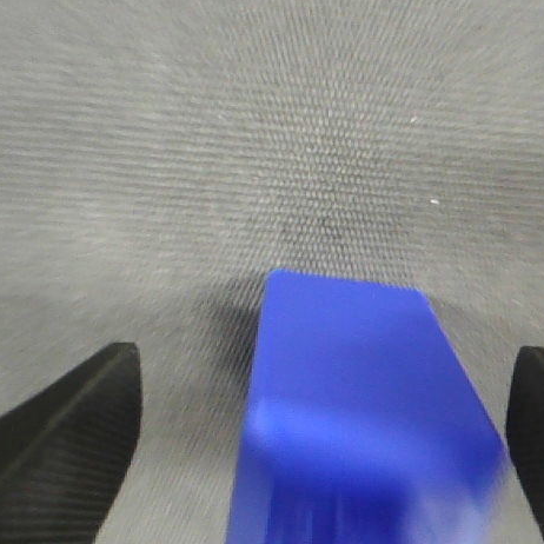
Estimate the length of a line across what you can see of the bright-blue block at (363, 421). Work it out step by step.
True span ≈ 4.5 cm
Opposite edges: (247, 406), (500, 440)
Apparent span = √((500 − 247)² + (440 − 406)²) = 255 px
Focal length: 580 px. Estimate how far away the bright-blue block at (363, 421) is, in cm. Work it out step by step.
Distance from the camera = focal length × true span ÷ apparent span = 580 × 4.5 ÷ 255 = 10.2 cm
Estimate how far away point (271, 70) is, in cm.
16.0
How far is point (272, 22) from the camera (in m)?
0.157
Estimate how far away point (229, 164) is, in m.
0.167
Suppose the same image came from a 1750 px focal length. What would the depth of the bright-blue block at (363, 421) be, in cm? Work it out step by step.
Distance from the camera = focal length × true span ÷ apparent span = 1750 × 4.5 ÷ 255 = 30.9 cm
